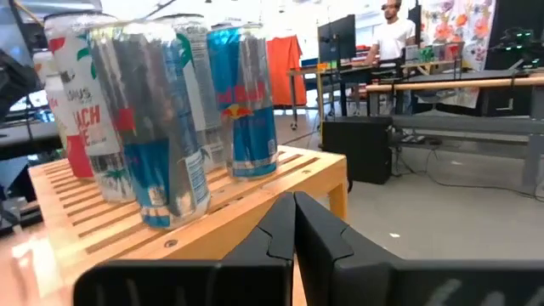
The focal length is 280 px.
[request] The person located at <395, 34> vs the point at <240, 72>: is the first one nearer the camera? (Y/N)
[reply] N
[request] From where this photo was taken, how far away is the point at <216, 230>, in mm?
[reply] 192 millimetres from the camera.
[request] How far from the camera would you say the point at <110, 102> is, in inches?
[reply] 6.7 inches or so.
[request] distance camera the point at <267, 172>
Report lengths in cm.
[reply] 26.7 centimetres.
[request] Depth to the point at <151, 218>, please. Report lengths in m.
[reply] It's roughly 0.196 metres from the lens.
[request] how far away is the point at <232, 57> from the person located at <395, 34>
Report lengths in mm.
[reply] They're about 3489 millimetres apart.
